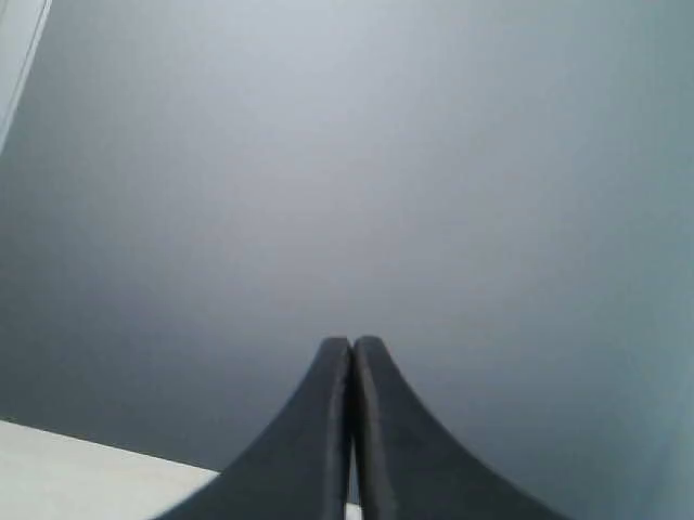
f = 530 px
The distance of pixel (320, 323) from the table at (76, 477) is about 47 centimeters.
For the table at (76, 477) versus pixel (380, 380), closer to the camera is pixel (380, 380).
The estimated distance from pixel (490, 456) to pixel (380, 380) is 108 centimeters.
